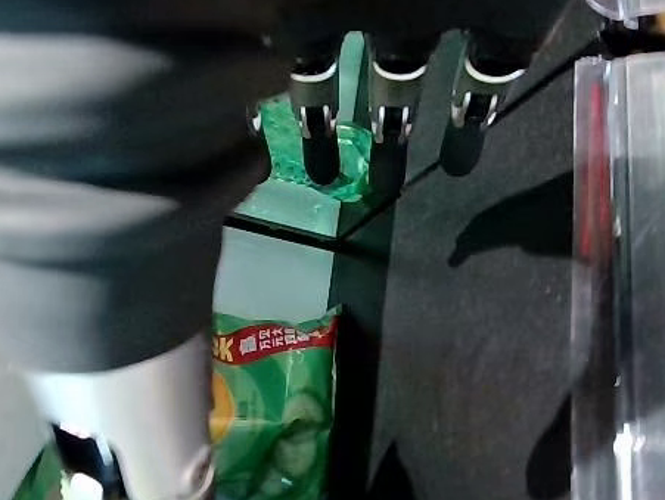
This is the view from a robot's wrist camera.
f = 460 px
Q: Please report the distance between the lens and the spot at (419, 211). I need it in inches.
A: Roughly 11.2 inches.
Q: The spot at (535, 186) — depth? I need it in inches.
A: Roughly 7.6 inches.
Q: I'm trying to figure out if the spot at (323, 15) or the spot at (419, 435) is closer to the camera. Which?
A: The spot at (323, 15).
Q: Does the spot at (133, 387) fall at a range of less than 2 inches from the camera?
A: No.
Q: Could you estimate how far the spot at (460, 304) is from the camera? I need it in inches.
A: Roughly 8.8 inches.
Q: Please report the distance between the lens and the spot at (294, 480). I need it in inches.
A: Roughly 12.3 inches.
Q: Compute the norm of the vector from the spot at (419, 211) to the spot at (133, 387). I need it in inches.
A: Roughly 9.5 inches.
